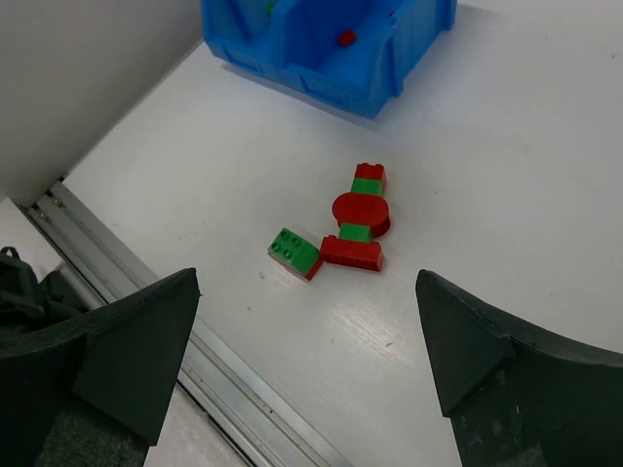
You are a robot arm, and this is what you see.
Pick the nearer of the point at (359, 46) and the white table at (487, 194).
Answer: The white table at (487, 194).
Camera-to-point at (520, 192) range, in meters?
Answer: 0.411 m.
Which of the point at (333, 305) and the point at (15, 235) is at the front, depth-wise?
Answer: The point at (333, 305).
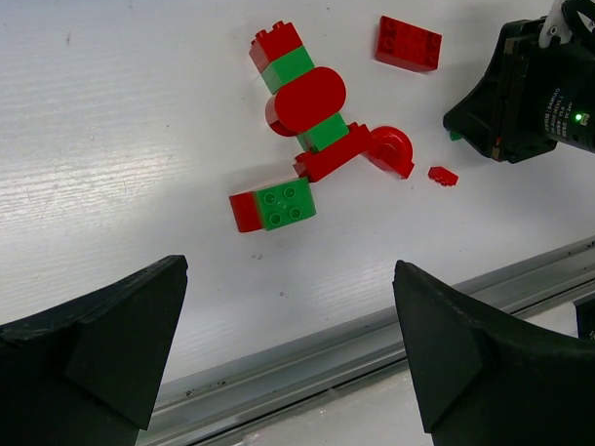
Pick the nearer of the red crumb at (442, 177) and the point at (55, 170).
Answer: The point at (55, 170).
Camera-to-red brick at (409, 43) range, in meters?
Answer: 0.336 m.
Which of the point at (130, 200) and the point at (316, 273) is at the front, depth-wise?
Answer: The point at (130, 200).
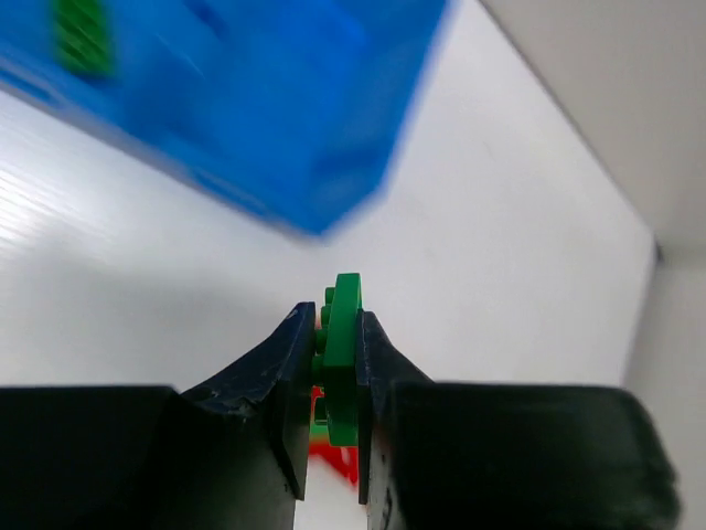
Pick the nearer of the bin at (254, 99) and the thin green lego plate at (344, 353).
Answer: The thin green lego plate.
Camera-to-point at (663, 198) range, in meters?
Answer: 0.707 m.
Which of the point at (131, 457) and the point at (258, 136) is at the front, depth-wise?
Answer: The point at (131, 457).
